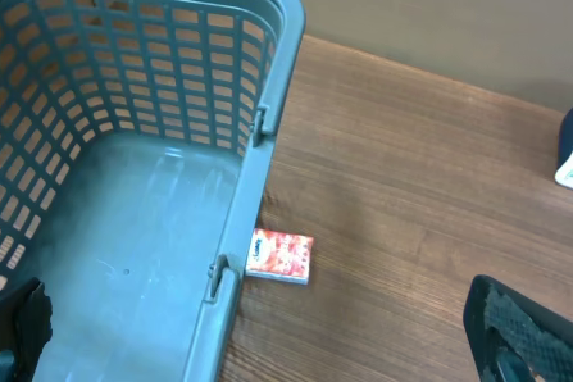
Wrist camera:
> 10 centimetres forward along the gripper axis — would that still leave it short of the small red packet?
Yes
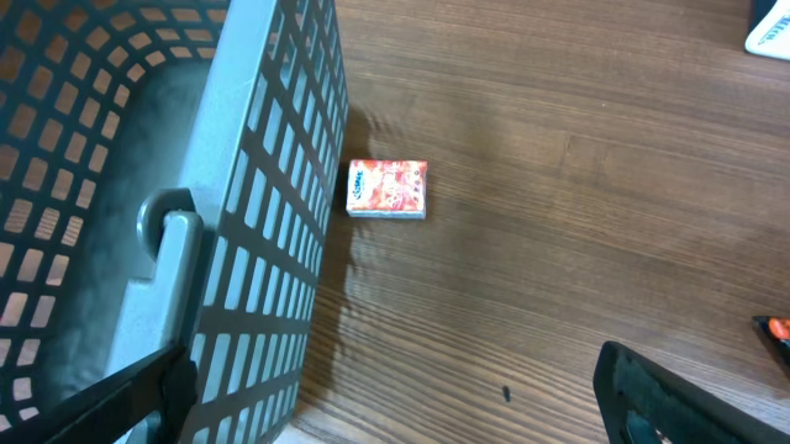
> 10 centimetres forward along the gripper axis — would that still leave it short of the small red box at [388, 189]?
Yes
